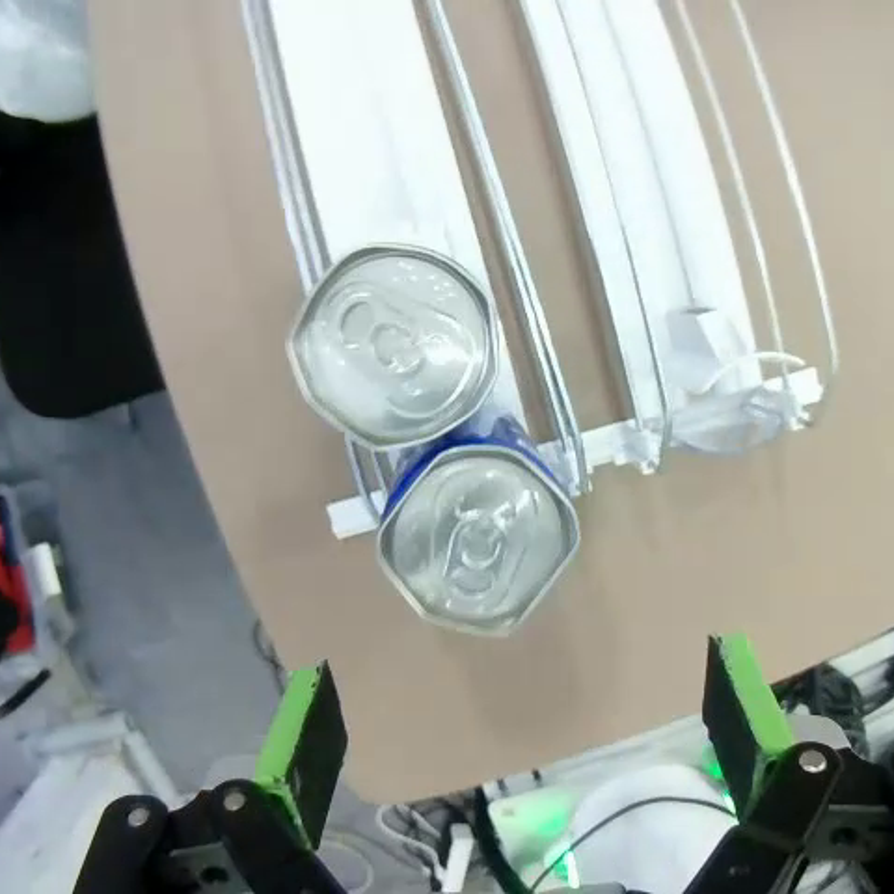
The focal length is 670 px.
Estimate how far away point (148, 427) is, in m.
1.184
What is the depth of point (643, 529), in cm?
32.9
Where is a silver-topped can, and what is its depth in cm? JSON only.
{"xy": [392, 345], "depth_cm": 16.2}
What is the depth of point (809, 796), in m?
0.087
